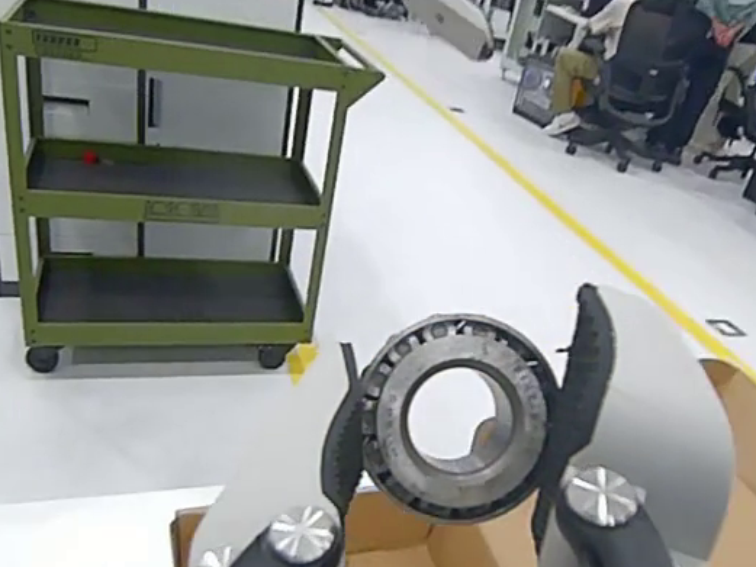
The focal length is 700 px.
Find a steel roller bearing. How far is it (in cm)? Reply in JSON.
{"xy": [466, 489], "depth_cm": 11.9}
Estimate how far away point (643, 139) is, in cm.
399.4
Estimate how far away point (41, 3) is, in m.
1.385
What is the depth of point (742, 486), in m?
0.521
